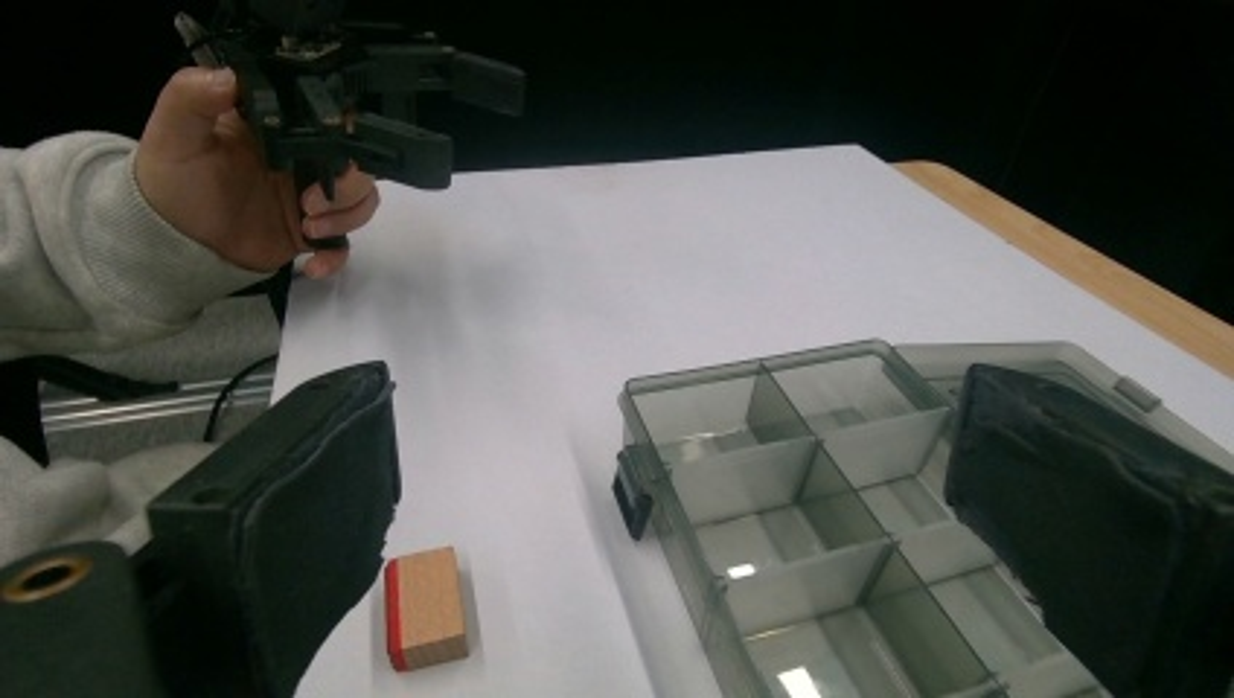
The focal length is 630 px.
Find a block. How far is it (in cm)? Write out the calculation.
Position in the image: (426, 609)
Edge pixels: (383, 616), (463, 602)
Apparent span = √((463 - 383)² + (616 - 602)²) = 81 px
Real span ≈ 2.6 cm
Distance = focal length · real span / apparent span = 630 · 2.6 / 81 = 20.2 cm
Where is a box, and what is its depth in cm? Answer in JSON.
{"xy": [816, 495], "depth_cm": 25.0}
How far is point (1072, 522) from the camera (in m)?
0.071
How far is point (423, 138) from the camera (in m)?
0.249
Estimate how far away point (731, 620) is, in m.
0.184
